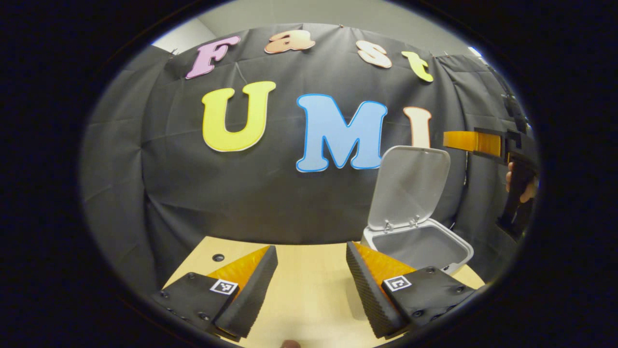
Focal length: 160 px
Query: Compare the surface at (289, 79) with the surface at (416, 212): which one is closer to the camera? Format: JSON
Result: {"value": "surface at (416, 212)"}
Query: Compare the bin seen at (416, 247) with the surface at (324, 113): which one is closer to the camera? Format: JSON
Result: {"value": "bin seen at (416, 247)"}
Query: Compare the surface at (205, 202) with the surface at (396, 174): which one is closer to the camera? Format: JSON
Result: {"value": "surface at (396, 174)"}
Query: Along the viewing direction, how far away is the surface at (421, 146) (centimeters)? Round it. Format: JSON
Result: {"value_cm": 60}
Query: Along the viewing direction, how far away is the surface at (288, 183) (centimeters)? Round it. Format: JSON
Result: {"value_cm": 60}
